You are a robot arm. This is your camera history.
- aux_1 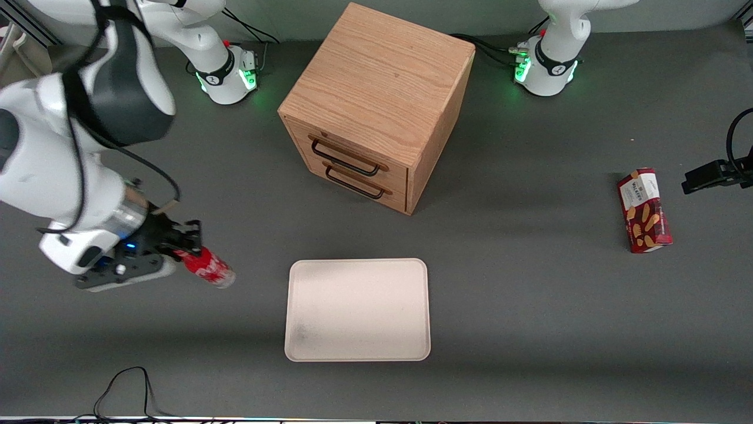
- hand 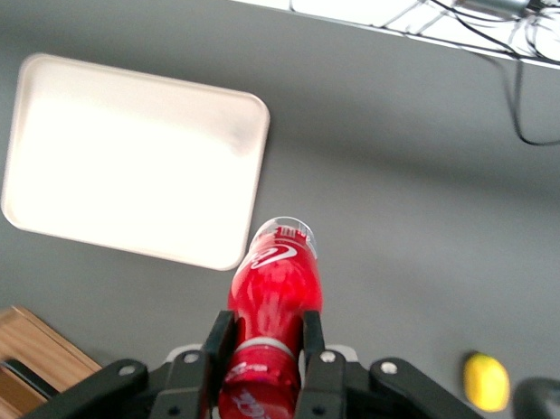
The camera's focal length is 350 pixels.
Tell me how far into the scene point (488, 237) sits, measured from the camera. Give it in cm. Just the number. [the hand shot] 52.3
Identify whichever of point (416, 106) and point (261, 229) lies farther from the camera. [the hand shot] point (416, 106)
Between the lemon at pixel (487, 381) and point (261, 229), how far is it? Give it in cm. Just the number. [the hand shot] 46.8
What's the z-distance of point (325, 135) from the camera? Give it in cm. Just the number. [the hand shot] 52.3
